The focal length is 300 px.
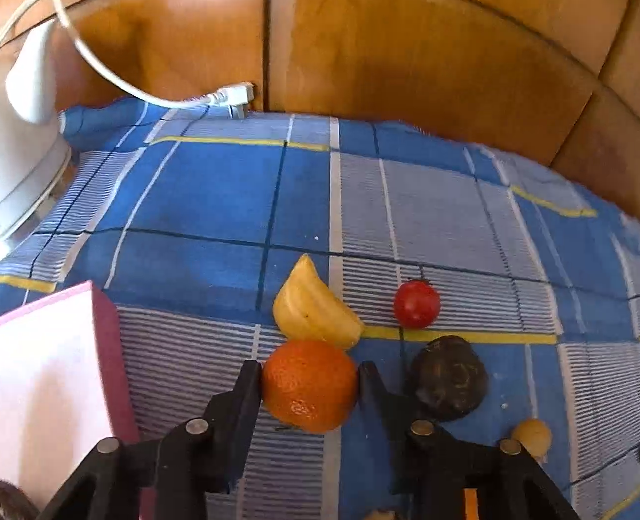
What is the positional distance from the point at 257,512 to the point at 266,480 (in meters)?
0.017

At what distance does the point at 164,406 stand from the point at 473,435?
0.519 ft

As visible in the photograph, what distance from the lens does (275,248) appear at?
17.7 centimetres

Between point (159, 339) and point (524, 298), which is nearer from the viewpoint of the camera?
point (159, 339)

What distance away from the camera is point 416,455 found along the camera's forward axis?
6.7cm

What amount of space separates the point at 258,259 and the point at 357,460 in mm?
119

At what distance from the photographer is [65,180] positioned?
0.193m

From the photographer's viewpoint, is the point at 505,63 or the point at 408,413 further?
the point at 505,63

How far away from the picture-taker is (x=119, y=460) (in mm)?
53

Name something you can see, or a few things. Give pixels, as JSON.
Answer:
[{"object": "pink-rimmed white tray", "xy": [14, 404]}]

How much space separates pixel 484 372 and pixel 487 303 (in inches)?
2.38

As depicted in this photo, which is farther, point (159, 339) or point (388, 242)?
point (388, 242)

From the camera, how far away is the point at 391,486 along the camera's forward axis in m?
0.059

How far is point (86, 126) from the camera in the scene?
251 mm

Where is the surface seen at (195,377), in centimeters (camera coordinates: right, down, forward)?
(-5.9, 5.5, 12.7)

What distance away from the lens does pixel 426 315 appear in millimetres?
148

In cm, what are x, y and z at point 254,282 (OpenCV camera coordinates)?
(-3.6, 1.2, 16.1)

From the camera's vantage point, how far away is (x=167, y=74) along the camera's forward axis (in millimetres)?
248
